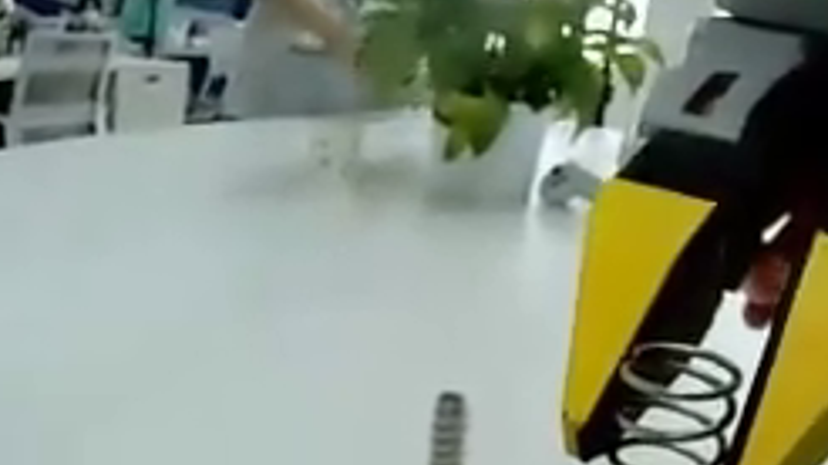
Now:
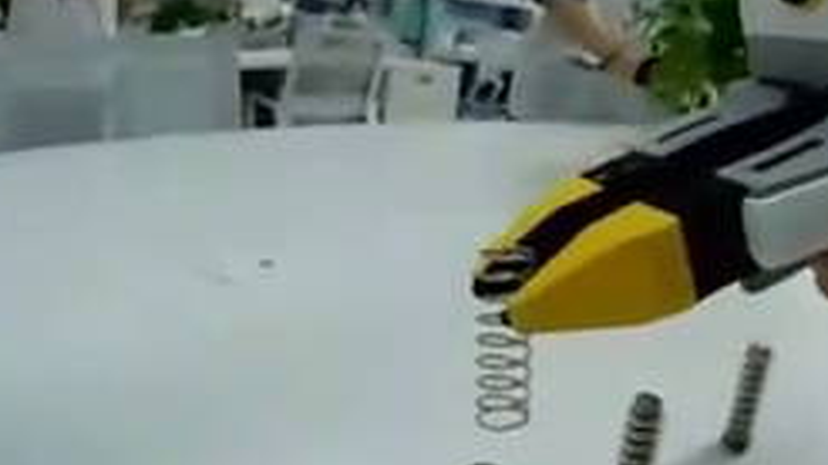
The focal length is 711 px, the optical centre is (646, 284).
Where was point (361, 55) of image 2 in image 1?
[90, 58]
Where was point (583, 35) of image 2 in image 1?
[306, 19]
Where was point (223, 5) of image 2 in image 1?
out of view
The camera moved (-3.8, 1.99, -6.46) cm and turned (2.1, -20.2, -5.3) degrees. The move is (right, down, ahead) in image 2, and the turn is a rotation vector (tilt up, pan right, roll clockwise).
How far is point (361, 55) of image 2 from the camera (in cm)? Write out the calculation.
Same point in image 1: (90, 58)
Lens distortion: too large to triangulate
Estimated depth ≈ 261.3 cm
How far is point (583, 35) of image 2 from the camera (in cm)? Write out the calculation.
Same point in image 1: (306, 19)
Lens distortion: too large to triangulate
Estimated depth ≈ 147.2 cm
